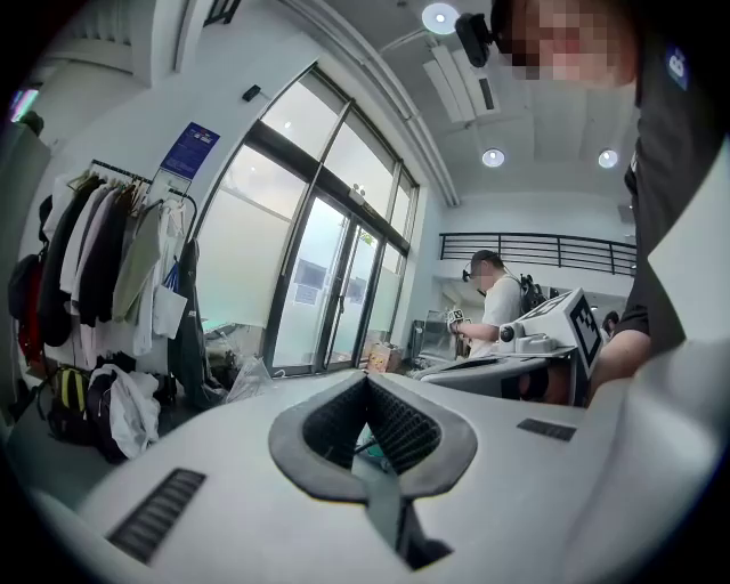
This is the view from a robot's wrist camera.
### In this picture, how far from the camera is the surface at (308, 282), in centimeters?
Around 211.6 centimeters.

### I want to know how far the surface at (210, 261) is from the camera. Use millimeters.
Around 1291 millimeters.

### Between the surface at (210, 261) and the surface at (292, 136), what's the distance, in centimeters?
Around 177.0 centimeters.

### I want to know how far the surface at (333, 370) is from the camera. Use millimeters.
Around 2557 millimeters.

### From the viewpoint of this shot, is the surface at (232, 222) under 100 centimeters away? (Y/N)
N.

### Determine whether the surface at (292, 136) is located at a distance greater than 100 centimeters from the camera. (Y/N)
Y.

